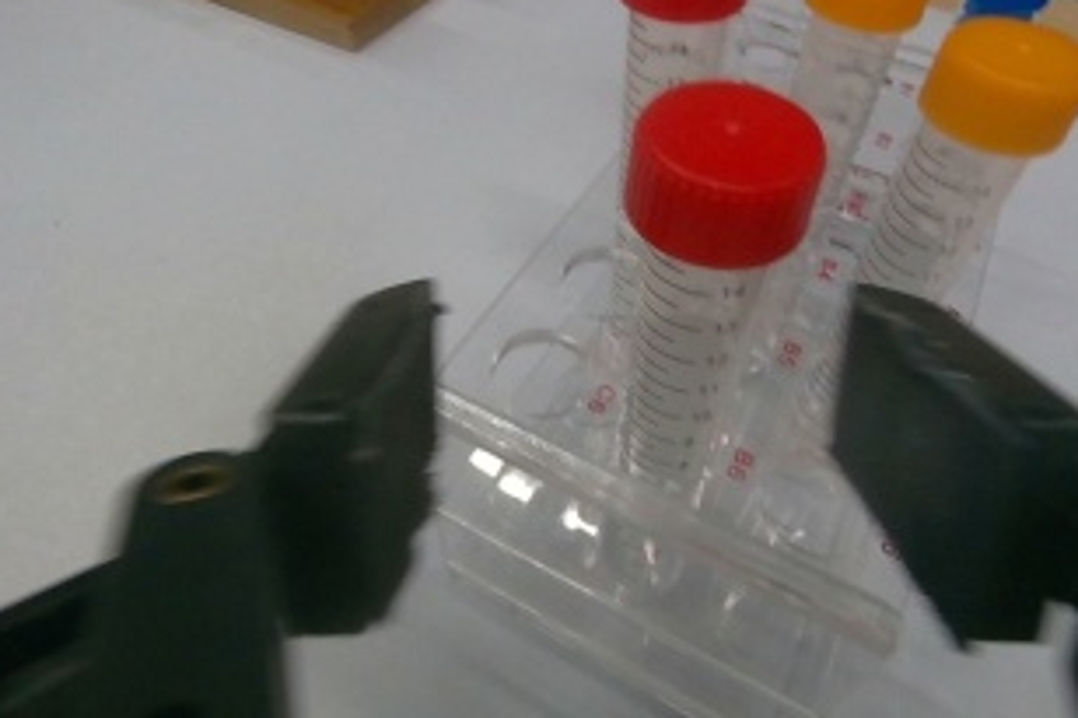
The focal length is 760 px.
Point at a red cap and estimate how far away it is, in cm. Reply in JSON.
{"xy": [729, 148], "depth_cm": 7.8}
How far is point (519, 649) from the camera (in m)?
0.17
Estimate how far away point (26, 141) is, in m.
0.28
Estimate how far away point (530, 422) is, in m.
0.12
